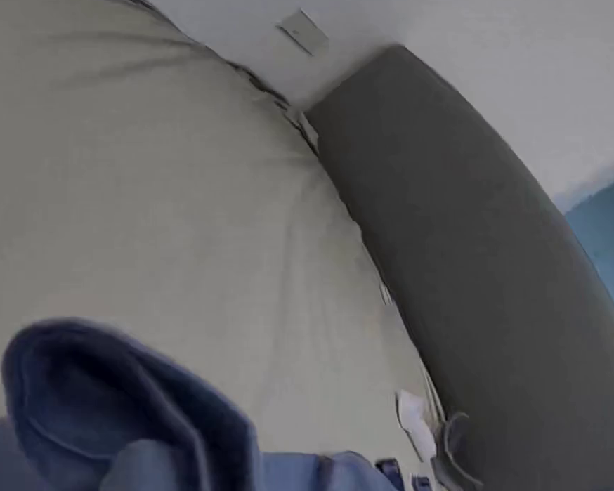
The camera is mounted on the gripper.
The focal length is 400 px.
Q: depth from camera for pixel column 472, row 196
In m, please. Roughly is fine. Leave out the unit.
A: 1.04
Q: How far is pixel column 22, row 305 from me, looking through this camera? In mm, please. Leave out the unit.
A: 221
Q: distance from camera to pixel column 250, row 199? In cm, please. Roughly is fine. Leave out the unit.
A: 65
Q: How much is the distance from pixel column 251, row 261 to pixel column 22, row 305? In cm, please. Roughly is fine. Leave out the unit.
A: 33
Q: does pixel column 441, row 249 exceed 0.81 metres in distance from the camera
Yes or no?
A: yes
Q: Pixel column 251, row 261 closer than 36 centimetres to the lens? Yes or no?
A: no
